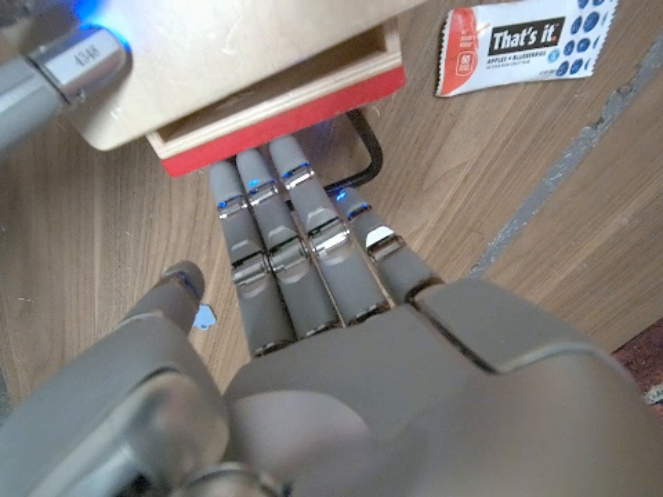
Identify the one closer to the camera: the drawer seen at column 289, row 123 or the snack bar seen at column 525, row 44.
The drawer
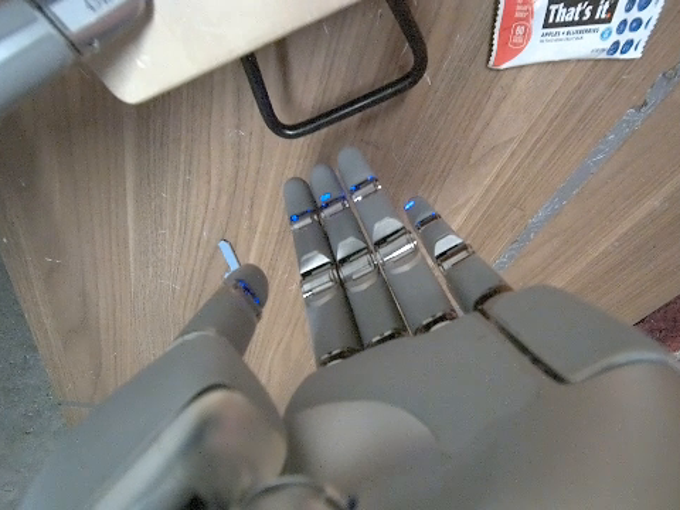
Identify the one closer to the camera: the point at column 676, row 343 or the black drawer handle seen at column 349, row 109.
The black drawer handle seen at column 349, row 109
